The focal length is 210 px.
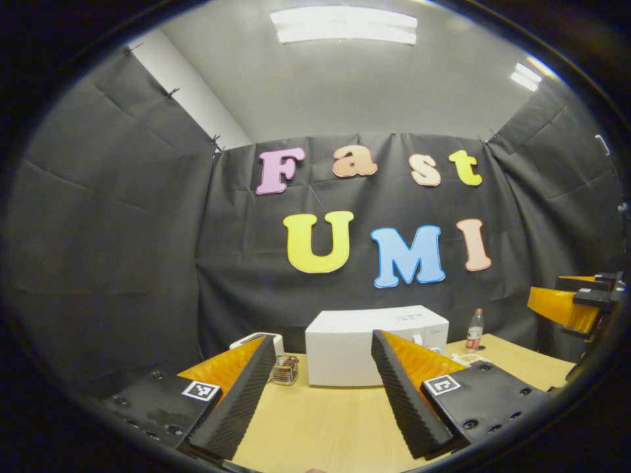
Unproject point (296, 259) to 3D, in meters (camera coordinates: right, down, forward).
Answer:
(-0.092, 0.126, 1.023)

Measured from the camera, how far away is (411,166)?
1121 millimetres

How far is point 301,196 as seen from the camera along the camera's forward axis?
115.8 centimetres

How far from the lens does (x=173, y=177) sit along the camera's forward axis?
0.913 metres

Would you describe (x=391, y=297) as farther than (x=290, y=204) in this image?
No

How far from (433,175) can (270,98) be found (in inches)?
87.89

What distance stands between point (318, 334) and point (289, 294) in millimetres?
437

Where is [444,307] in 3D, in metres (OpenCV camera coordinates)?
(0.657, 0.405, 0.867)

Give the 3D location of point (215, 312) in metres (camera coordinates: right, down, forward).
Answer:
(-0.547, 0.468, 0.985)

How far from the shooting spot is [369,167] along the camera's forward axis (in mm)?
1158

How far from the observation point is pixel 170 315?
75.5cm

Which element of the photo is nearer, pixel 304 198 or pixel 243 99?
pixel 304 198

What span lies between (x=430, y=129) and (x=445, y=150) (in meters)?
1.582

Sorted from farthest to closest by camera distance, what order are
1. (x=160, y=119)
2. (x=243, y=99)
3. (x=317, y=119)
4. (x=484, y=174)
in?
(x=317, y=119), (x=243, y=99), (x=484, y=174), (x=160, y=119)

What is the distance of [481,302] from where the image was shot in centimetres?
82.2

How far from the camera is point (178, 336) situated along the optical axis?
2.465 ft

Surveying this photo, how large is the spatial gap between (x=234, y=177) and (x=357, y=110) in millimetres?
1956

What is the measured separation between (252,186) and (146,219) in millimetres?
673

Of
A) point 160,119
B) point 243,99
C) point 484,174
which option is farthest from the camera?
point 243,99

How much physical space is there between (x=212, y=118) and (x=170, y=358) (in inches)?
102.46

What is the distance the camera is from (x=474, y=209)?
99.3 centimetres

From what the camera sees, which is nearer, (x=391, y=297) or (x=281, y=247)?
(x=391, y=297)

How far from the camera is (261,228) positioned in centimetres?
110.7
